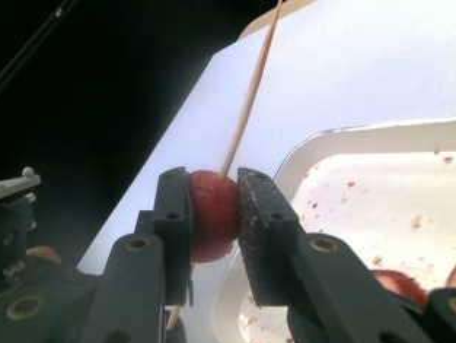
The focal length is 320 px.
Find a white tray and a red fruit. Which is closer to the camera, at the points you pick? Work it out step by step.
White tray: pixel (386, 186), depth ≈ 17.1 cm
Red fruit: pixel (214, 194), depth ≈ 9.4 cm
Comparison: 9.4 < 17.1
Closer: red fruit
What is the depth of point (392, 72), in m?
0.22
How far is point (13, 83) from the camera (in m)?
1.03
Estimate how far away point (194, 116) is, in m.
0.47
